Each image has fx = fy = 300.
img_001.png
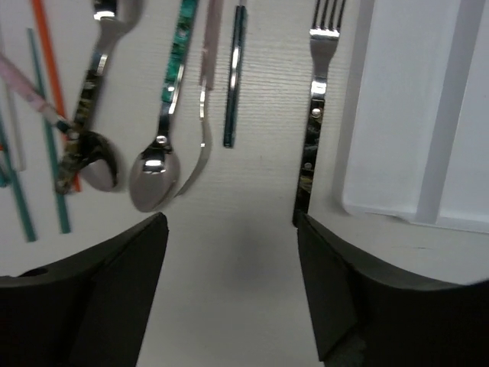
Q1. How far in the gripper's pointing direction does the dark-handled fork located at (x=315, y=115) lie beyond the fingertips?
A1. Roughly 131 millimetres ahead of the tips.

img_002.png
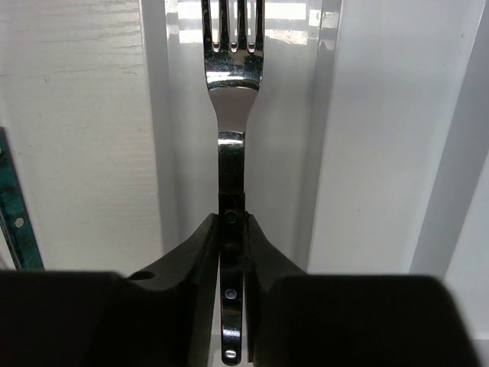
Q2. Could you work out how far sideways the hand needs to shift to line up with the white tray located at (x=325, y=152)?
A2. Maybe 52 millimetres to the right.

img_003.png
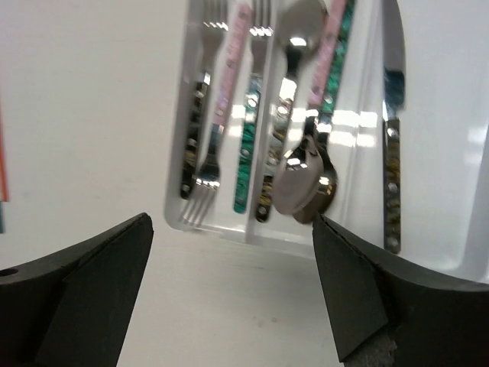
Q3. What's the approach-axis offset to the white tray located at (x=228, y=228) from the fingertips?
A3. 76 millimetres from the fingertips.

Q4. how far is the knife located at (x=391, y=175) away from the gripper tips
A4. approx 170 millimetres

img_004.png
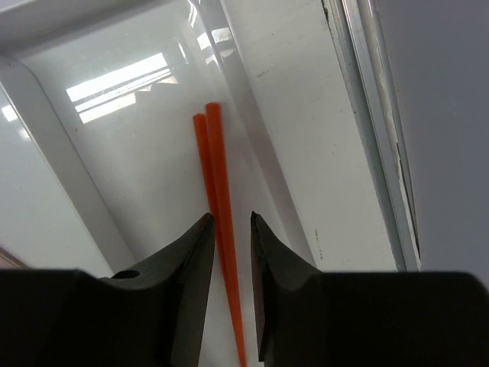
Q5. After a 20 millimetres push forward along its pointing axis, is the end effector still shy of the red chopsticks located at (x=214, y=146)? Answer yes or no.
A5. yes

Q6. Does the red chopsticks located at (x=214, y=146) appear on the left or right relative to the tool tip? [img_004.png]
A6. Left!

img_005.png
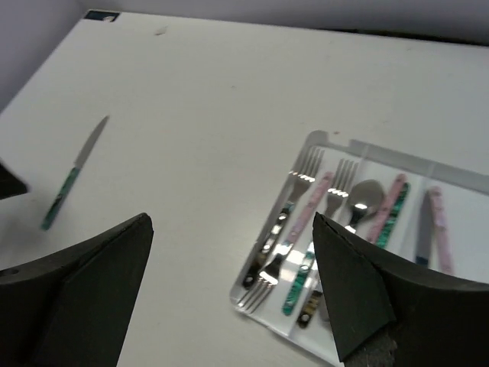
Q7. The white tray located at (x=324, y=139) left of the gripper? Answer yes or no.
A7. no

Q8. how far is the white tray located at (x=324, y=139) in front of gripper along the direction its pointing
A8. 248 millimetres from the fingertips.

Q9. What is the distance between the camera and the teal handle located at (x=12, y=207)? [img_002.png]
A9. 179 millimetres.

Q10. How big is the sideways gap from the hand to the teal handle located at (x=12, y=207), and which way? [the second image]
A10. About 135 millimetres to the left, I think.

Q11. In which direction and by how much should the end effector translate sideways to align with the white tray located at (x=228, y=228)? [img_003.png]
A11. Should be 10 millimetres to the left.

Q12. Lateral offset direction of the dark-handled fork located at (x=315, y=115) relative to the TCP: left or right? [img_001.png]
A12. Right for the dark-handled fork located at (x=315, y=115).

